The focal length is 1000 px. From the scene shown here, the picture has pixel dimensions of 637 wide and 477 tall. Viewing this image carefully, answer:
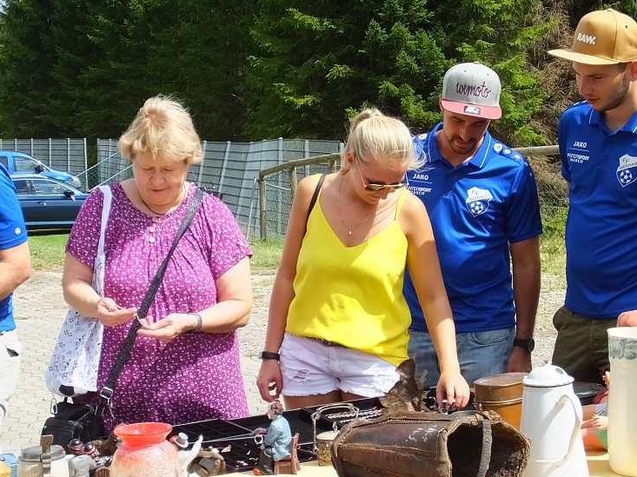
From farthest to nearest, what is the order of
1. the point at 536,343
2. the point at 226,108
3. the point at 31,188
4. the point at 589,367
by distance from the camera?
the point at 226,108 → the point at 31,188 → the point at 536,343 → the point at 589,367

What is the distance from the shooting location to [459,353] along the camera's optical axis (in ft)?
11.8

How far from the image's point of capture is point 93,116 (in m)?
37.4

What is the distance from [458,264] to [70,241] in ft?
4.46

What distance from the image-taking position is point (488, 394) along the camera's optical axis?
264 centimetres

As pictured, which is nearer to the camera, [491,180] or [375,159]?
[375,159]

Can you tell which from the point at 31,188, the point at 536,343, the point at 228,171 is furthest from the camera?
the point at 228,171

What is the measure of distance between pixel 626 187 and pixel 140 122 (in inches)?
65.0

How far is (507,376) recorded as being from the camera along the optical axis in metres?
2.68

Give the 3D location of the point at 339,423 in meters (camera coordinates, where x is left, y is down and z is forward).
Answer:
(-0.06, 0.52, 2.82)

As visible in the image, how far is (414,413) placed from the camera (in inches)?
96.1

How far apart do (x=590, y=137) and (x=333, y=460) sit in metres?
1.71

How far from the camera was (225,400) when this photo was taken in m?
3.19

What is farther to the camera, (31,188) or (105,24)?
(105,24)

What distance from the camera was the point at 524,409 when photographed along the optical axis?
2.45m

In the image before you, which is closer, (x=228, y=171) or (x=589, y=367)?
(x=589, y=367)

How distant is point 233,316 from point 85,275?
1.58ft

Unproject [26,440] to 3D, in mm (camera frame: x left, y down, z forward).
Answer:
(1855, 1286, 6272)

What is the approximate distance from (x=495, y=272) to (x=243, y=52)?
30.1m

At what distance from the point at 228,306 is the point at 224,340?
0.14 m

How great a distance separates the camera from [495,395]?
8.65 ft

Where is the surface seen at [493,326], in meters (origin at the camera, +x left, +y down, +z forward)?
(-0.63, 0.32, 3.63)

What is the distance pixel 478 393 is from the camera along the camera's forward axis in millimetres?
2674
